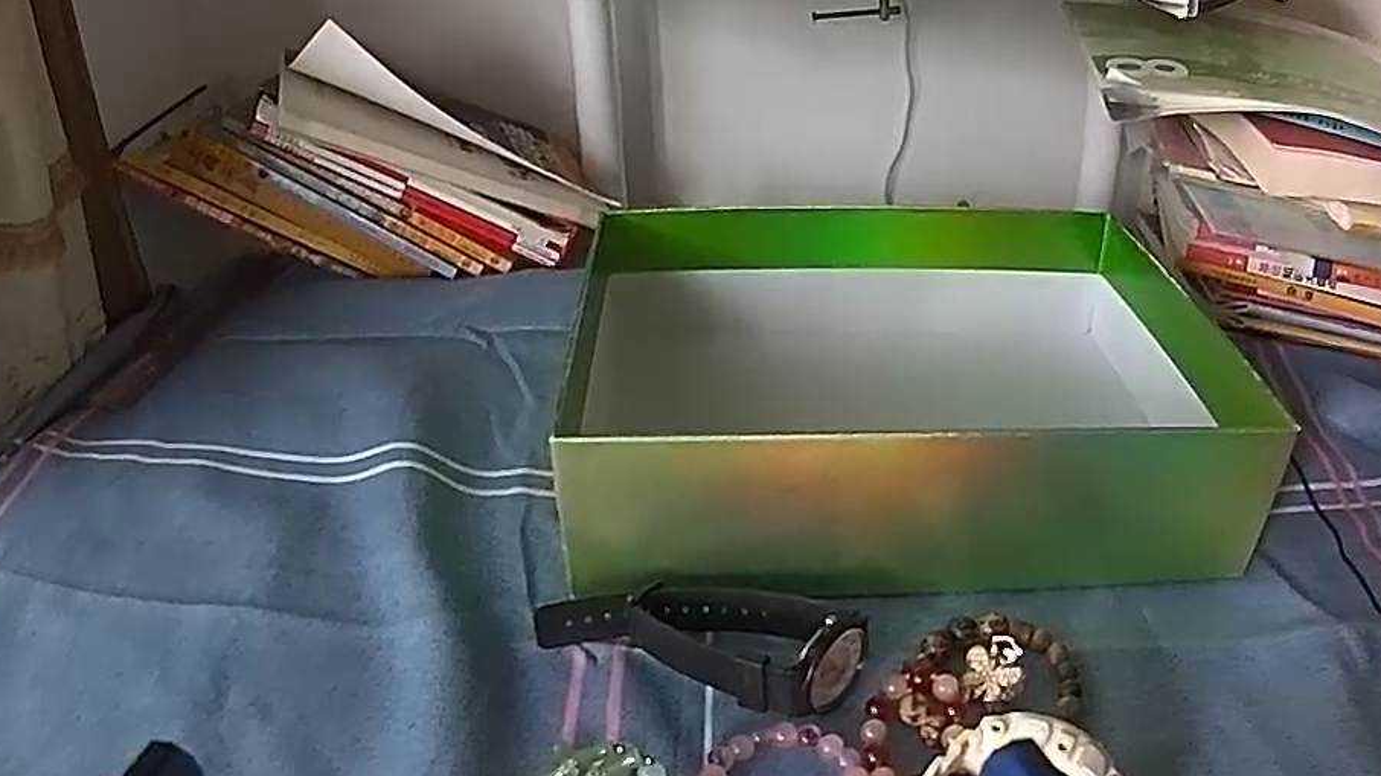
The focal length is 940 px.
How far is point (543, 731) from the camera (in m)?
0.30
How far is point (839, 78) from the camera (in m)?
0.61
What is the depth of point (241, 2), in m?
0.62
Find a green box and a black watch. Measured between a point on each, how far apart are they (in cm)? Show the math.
Green box: at (878, 401), depth ≈ 42.8 cm
Black watch: at (659, 621), depth ≈ 32.2 cm
Offset across the image ≈ 14.2 cm
Depth offset = 42.8 - 32.2 = 10.6 cm
Total distance = √(offset across the image² + depth offset²) = √(14.2² + 10.6²) = 17.7 cm
